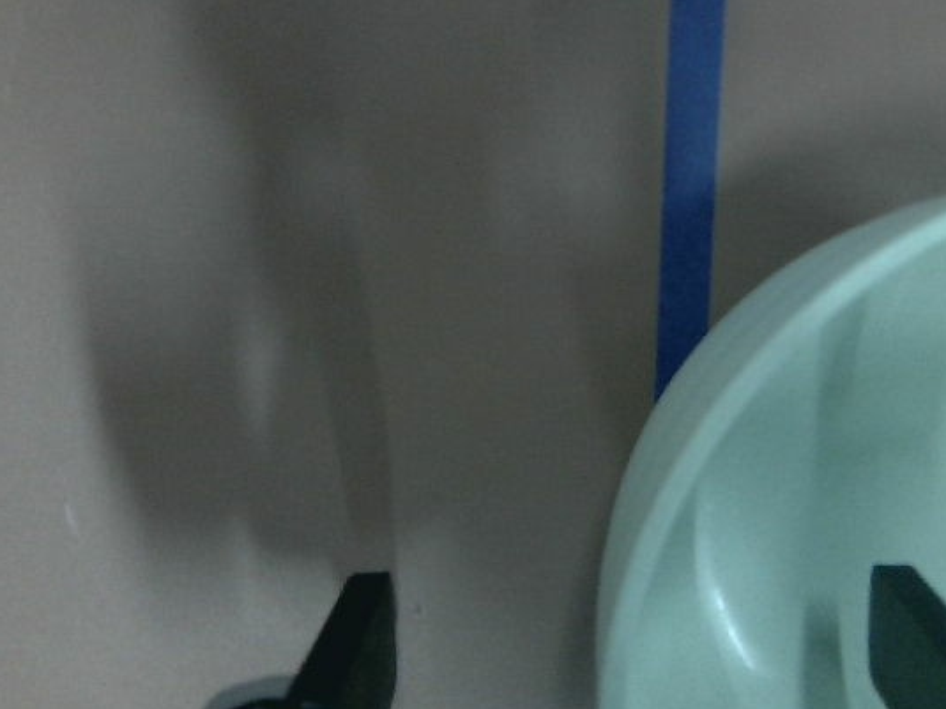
side-to-side offset of the green bowl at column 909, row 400 from fingertips
=> 0.05m right.
you need to point at the green bowl - up or down in your camera picture?
=> Up.
How far does the green bowl lie from the point of view of this shot?
=> 0.16m.
